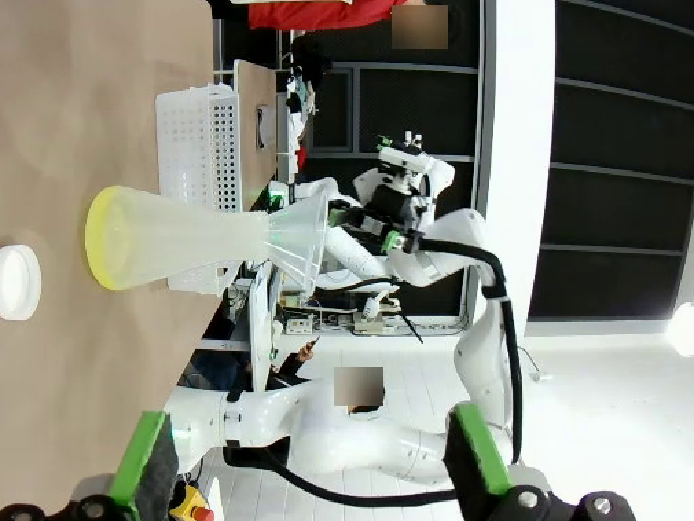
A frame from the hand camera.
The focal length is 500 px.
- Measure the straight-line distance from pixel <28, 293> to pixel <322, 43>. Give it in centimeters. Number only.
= 443
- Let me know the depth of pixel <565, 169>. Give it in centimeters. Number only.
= 450
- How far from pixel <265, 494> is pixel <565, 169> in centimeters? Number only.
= 391
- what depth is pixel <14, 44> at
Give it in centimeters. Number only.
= 28
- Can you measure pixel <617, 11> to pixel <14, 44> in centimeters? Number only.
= 516
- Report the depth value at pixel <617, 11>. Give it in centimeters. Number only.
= 391
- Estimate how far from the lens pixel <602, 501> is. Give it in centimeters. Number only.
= 9
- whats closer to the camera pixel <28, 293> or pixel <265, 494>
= pixel <28, 293>
